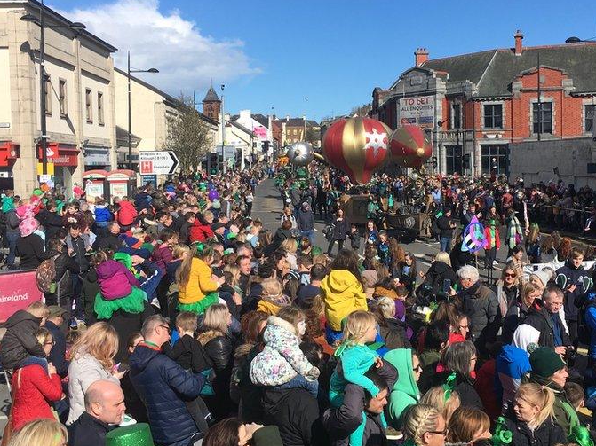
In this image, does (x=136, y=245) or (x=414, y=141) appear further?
(x=414, y=141)

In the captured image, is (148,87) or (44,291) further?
(148,87)

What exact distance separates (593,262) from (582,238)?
15552 millimetres

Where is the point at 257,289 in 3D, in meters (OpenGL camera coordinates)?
(-0.49, -0.80, -8.54)

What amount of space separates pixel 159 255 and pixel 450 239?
9.43 metres

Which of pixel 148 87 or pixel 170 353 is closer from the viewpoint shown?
pixel 170 353

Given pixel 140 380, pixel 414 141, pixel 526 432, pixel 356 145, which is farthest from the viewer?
pixel 414 141

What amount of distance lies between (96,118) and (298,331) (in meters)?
34.5

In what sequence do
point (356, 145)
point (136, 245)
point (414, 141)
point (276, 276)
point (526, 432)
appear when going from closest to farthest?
point (526, 432), point (276, 276), point (136, 245), point (356, 145), point (414, 141)

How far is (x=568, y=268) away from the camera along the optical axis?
9027mm

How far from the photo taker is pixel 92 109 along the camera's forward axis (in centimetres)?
3704

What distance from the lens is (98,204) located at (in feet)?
64.5

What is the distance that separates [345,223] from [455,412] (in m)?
14.7

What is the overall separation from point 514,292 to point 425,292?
59.0 inches

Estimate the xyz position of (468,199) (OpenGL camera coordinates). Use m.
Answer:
(7.23, 0.98, -29.80)

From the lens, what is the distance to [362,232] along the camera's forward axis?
2425 centimetres

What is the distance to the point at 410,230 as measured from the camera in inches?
936

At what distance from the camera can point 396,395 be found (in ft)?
16.4

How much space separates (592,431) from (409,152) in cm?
1981

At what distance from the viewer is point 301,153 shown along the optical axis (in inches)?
1411

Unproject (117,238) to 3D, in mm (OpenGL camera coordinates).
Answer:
(-3289, -276, -13148)

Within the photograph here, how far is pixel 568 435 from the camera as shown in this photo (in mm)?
4553

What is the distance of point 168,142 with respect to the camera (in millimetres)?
57301
